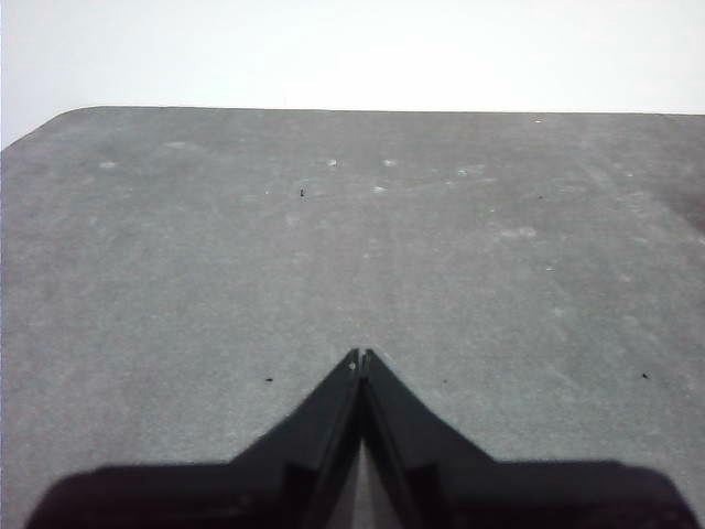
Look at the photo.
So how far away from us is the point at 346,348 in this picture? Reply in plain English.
Somewhere near 30.2 cm.
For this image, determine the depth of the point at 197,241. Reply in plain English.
Looks like 40.1 cm.
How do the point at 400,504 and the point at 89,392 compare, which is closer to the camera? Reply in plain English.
The nearer one is the point at 400,504.
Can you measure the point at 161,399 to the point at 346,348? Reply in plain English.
Roughly 10.5 cm.
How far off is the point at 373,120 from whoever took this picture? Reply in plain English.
The point at 373,120 sits about 66.9 cm away.
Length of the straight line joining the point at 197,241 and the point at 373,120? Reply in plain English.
Best guess: 35.2 cm.
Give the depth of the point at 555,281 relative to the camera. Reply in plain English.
Roughly 36.7 cm from the viewpoint.
